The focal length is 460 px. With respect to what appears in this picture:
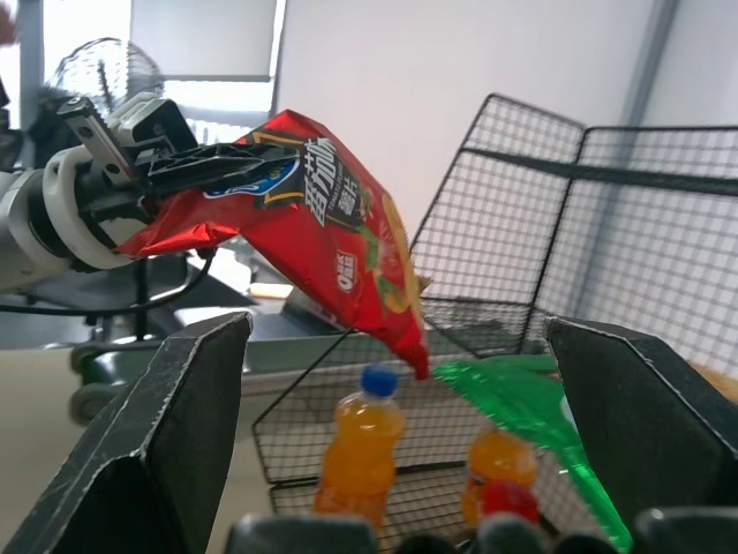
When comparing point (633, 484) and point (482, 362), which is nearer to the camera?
point (633, 484)

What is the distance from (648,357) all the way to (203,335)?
0.073 m

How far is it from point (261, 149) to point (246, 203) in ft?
0.130

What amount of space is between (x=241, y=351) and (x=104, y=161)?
183 millimetres

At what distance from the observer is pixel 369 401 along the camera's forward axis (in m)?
0.359

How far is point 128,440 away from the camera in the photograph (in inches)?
2.31

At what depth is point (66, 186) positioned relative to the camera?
24.8cm

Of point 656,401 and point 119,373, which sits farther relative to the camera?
point 119,373

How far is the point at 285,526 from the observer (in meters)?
0.045

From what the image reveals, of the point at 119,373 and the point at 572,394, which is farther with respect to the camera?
the point at 119,373

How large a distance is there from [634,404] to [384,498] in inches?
13.55

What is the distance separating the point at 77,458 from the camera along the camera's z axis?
2.29 inches

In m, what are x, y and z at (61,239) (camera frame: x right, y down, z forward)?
(-0.174, -0.022, 0.260)

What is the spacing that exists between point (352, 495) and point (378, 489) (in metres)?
0.023

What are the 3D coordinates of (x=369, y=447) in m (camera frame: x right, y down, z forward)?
(0.005, 0.132, 0.352)

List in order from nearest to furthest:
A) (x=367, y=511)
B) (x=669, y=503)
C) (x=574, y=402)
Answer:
(x=669, y=503) < (x=574, y=402) < (x=367, y=511)

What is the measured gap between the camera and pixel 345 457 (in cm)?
35.3

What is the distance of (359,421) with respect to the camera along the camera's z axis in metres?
0.354

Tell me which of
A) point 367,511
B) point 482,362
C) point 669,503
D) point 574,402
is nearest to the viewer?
point 669,503

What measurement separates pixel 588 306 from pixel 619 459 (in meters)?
0.824

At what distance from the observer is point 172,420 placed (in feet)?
0.207

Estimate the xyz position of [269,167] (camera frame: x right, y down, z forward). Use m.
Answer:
(-0.049, -0.057, 0.240)

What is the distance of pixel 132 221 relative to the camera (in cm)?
25.6
